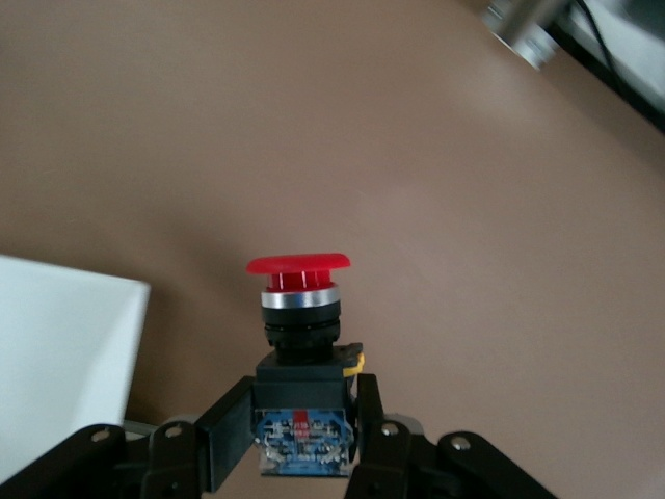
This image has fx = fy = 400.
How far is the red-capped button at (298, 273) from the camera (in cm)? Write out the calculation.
Actual size ≈ 1.4 cm
Opposite edges: (297, 254), (299, 290)
Size in pixels = √((299 − 297)² + (290 − 254)²) = 36 px
Distance from the camera = focal length × actual size / size in pixels = 400 × 1.4 / 36 = 15.6 cm
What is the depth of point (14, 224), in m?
0.458
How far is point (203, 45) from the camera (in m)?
0.454
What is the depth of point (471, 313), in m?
0.436
